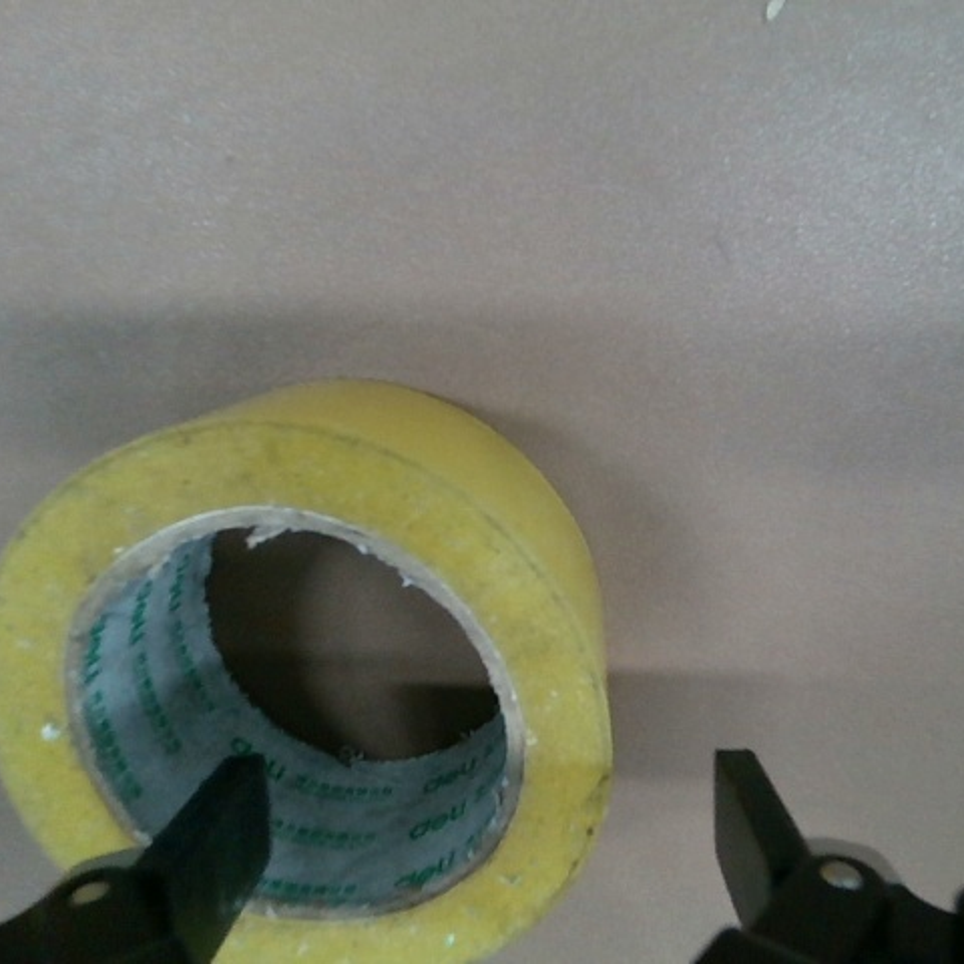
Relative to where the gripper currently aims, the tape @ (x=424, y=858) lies 1.2 centimeters to the left and 0.9 centimeters down.
